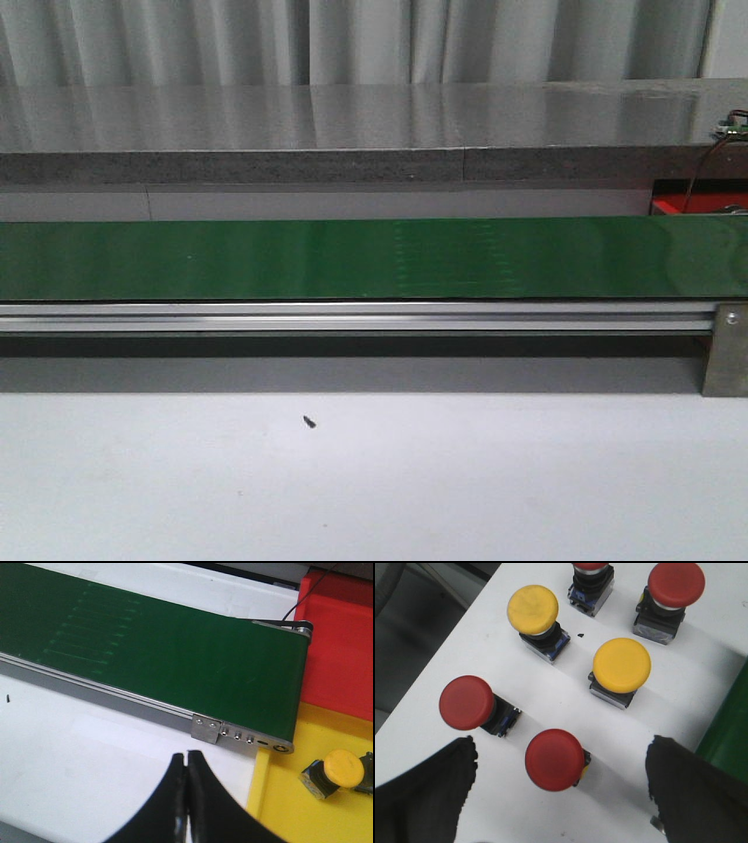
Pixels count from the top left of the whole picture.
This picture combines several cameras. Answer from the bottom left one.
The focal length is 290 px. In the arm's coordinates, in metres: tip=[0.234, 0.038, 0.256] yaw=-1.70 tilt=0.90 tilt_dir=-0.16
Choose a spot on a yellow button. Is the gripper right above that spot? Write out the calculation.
Yellow button: at (342, 769)
Going straight down, the gripper lands at: (184, 837)
Offset right in the picture ≈ 0.156 m
Offset up in the picture ≈ 0.051 m
Picture right, in the arm's axes = (cos(yaw), sin(yaw)) = (cos(-1.70), sin(-1.70)) = (-0.129, -0.992)
Picture up, in the arm's axes = (-sin(yaw), cos(yaw)) = (0.992, -0.129)
Move = offset right * picture right + offset up * picture up = 0.156 * (-0.129, -0.992) + 0.051 * (0.992, -0.129) = (0.030, -0.161) m
Target = tip + move = (0.234, 0.038) + (0.030, -0.161) = (0.264, -0.123) m
Distance to move = sqrt(0.030^2 + (-0.161)^2) = 0.164 m
Lined up (within 0.02 m)? 0.164 >= 0.02, so no
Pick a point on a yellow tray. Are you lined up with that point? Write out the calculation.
Yellow tray: at (291, 819)
Going straight down, the gripper lands at: (184, 837)
Offset right in the picture ≈ 0.124 m
Offset up in the picture ≈ 0.016 m
Picture right, in the arm's axes = (cos(yaw), sin(yaw)) = (cos(-1.70), sin(-1.70)) = (-0.129, -0.992)
Picture up, in the arm's axes = (-sin(yaw), cos(yaw)) = (0.992, -0.129)
Move = offset right * picture right + offset up * picture up = 0.124 * (-0.129, -0.992) + 0.016 * (0.992, -0.129) = (0.000, -0.125) m
Target = tip + move = (0.234, 0.038) + (0.000, -0.125) = (0.234, -0.087) m
Distance to move = sqrt(0.000^2 + (-0.125)^2) = 0.125 m
Lined up (within 0.02 m)? 0.125 >= 0.02, so no
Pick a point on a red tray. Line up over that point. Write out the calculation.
Red tray: at (338, 651)
Going straight down, the gripper lands at: (184, 837)
Offset right in the picture ≈ 0.242 m
Offset up in the picture ≈ 0.256 m
Picture right, in the arm's axes = (cos(yaw), sin(yaw)) = (cos(-1.70), sin(-1.70)) = (-0.129, -0.992)
Picture up, in the arm's axes = (-sin(yaw), cos(yaw)) = (0.992, -0.129)
Move = offset right * picture right + offset up * picture up = 0.242 * (-0.129, -0.992) + 0.256 * (0.992, -0.129) = (0.223, -0.273) m
Target = tip + move = (0.234, 0.038) + (0.223, -0.273) = (0.457, -0.235) m
Distance to move = sqrt(0.223^2 + (-0.273)^2) = 0.353 m
Lined up to begin with (within 0.02 m)? 0.353 >= 0.02, so no
